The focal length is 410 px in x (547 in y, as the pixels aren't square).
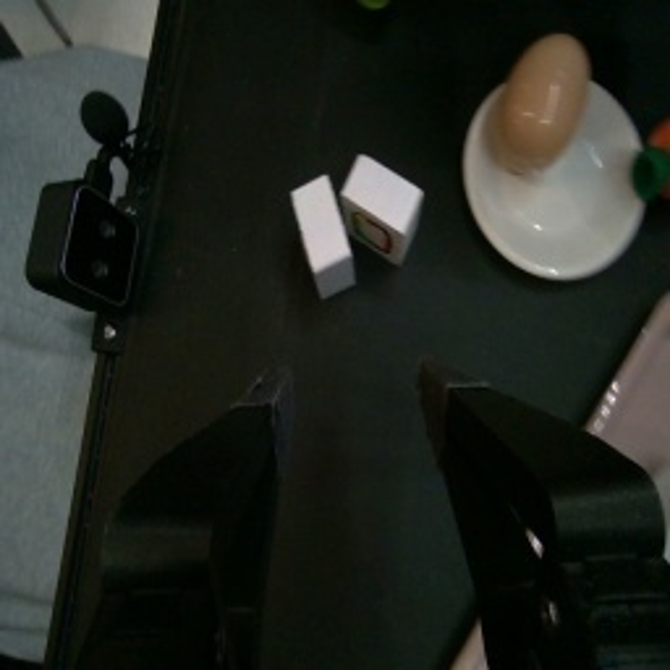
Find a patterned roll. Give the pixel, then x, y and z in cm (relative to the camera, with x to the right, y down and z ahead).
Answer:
(383, 208), at (3.2, -6.3, 26.9)

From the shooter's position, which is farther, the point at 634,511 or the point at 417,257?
the point at 417,257

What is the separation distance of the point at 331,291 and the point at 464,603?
17.3 centimetres

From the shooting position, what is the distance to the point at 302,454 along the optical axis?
0.907 ft

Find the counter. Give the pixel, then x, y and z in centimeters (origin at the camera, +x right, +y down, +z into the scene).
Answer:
[312,393], at (-1.5, 3.0, 28.4)

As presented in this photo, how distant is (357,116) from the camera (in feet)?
1.077

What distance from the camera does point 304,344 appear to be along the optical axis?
293 millimetres

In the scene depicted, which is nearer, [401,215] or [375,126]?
[401,215]

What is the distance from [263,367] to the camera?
29.2 cm

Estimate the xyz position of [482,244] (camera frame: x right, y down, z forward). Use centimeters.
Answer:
(10.7, -4.9, 29.5)

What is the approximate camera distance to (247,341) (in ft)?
0.974

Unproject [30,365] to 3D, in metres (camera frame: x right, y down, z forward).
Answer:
(-0.237, 0.017, 0.316)

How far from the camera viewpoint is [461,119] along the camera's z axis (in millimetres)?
318

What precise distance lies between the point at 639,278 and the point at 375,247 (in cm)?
18.1

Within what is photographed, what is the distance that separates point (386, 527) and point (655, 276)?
0.223 meters

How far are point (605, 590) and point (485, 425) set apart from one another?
0.033m

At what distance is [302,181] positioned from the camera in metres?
0.320

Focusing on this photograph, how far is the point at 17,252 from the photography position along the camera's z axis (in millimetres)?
339
